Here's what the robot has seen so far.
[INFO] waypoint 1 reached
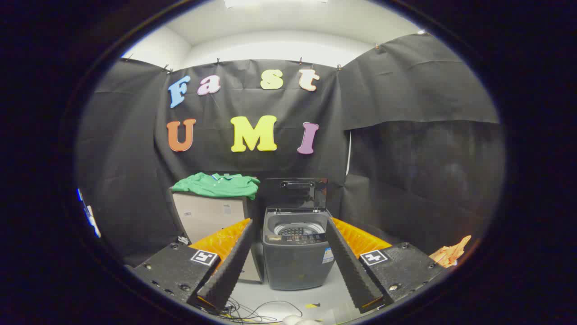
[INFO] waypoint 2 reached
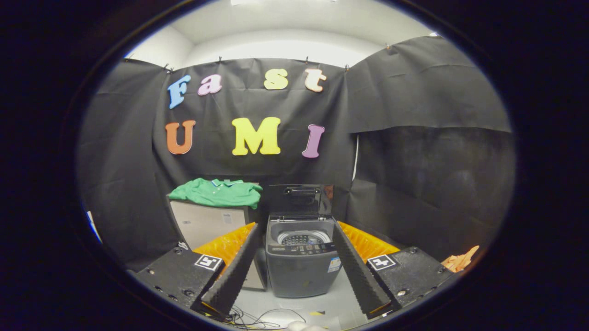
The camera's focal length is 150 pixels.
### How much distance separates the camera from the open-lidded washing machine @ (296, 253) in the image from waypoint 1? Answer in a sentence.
The open-lidded washing machine @ (296, 253) in the image from waypoint 1 lies at roughly 542 millimeters from the camera.

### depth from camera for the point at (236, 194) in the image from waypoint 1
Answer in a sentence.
The point at (236, 194) in the image from waypoint 1 lies at roughly 529 millimeters from the camera.

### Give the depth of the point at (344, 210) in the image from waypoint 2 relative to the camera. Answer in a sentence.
The camera is separated from the point at (344, 210) in the image from waypoint 2 by 1157 millimeters.

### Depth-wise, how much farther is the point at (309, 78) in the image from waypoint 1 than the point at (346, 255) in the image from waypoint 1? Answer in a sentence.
With the point at (346, 255) in the image from waypoint 1 set to zero depth, the point at (309, 78) in the image from waypoint 1 sits at 999 millimeters.

